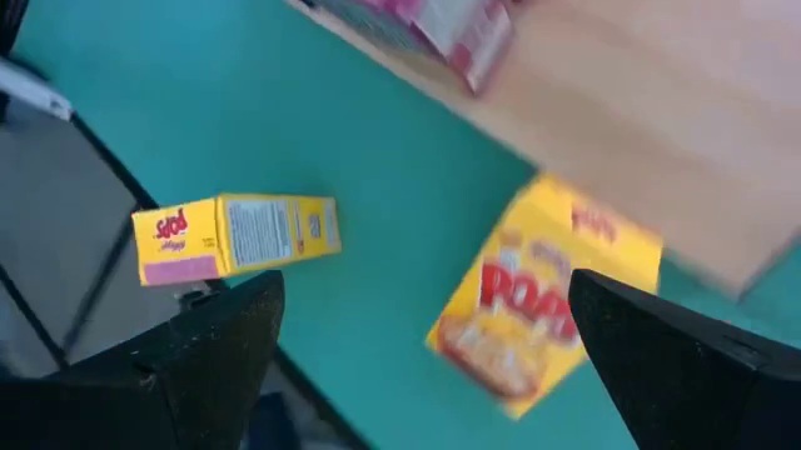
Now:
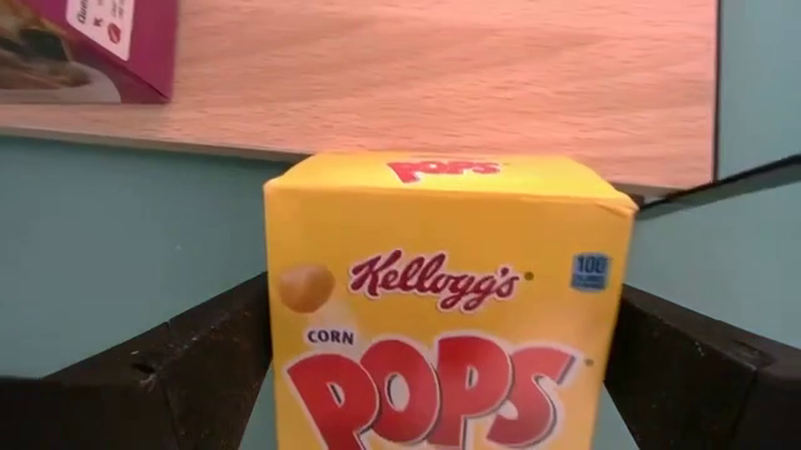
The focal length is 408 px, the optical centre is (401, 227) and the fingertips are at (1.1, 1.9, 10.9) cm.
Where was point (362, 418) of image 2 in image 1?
[501, 292]
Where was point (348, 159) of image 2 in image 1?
[559, 193]
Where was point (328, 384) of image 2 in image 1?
[496, 274]
